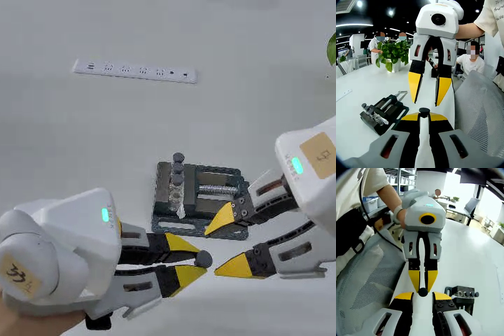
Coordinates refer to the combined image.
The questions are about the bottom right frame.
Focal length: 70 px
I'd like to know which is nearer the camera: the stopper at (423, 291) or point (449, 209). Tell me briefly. the stopper at (423, 291)
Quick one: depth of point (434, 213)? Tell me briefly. That's 3.9 inches.
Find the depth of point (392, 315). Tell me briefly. Point (392, 315) sits about 1.7 inches away.
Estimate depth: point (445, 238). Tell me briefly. I'd say 17.4 inches.
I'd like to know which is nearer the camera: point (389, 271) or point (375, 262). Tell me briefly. It's point (375, 262).
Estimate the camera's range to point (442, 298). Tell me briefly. That's 3.0 inches.
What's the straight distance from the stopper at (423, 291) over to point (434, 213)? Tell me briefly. That's roughly 5.0 inches.
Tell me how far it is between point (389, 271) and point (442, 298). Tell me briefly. Just about 9.5 inches.
